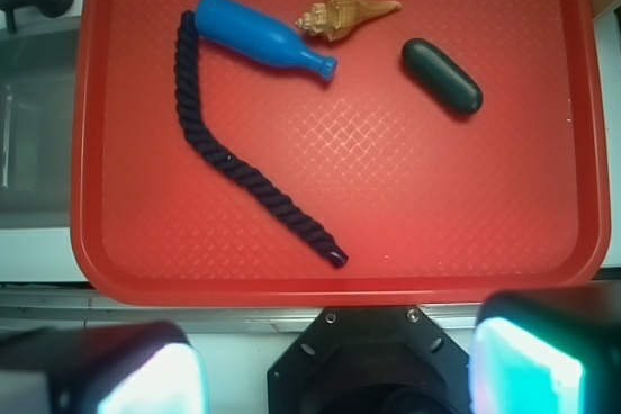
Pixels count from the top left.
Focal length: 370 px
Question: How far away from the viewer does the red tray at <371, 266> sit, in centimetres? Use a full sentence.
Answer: The depth of the red tray at <371, 266> is 27.9 centimetres.

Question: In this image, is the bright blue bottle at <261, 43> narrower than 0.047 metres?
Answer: yes

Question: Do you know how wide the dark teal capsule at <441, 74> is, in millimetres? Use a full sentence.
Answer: A gripper closing on the dark teal capsule at <441, 74> needs an opening of about 27 millimetres.

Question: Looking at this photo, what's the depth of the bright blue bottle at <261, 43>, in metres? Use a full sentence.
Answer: In camera coordinates, the bright blue bottle at <261, 43> has a depth of 0.261 metres.

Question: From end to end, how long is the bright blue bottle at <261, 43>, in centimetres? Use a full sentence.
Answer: From one end to the other, the bright blue bottle at <261, 43> is roughly 11.1 centimetres.

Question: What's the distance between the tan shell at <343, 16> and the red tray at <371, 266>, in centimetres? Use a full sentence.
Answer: The distance separating the tan shell at <343, 16> and the red tray at <371, 266> is roughly 18.3 centimetres.

